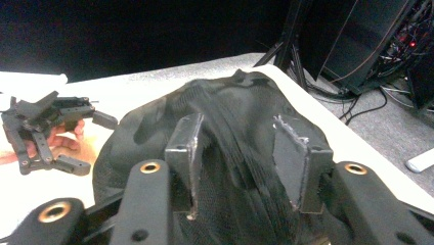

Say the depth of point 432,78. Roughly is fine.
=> 1351 mm
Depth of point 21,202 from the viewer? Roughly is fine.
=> 322 mm
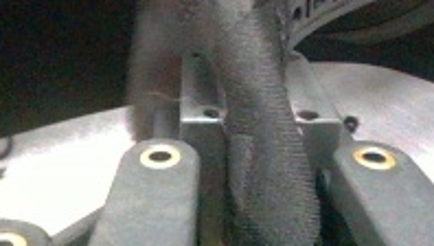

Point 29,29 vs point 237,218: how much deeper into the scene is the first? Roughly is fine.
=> 1093 mm
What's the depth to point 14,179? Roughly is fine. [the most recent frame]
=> 536 mm
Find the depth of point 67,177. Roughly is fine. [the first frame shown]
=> 360 mm
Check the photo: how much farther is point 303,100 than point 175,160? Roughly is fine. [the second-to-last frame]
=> 484 mm
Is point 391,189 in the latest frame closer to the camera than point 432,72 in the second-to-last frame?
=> yep
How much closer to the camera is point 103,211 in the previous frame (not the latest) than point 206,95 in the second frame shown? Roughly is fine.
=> 23 mm
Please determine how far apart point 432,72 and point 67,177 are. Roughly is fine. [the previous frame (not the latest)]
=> 1923 mm
